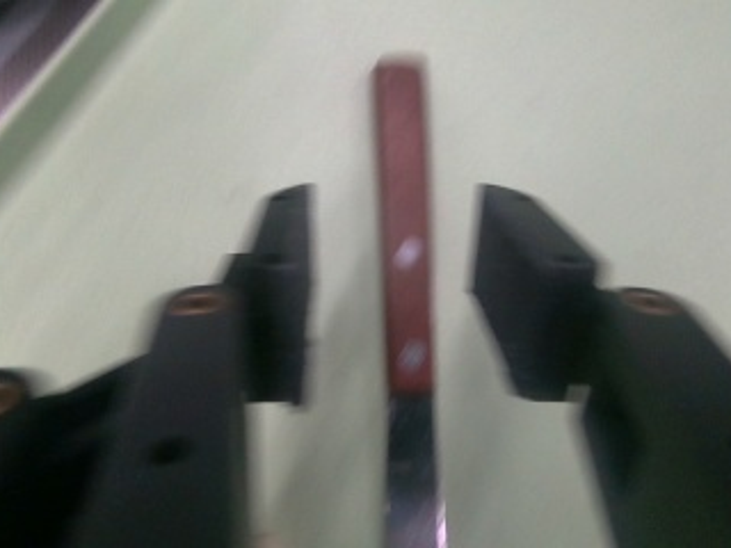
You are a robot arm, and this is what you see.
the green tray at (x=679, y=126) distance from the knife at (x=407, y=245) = 3.9 inches
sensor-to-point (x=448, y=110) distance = 6.0 inches
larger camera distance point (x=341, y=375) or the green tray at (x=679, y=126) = The green tray at (x=679, y=126)
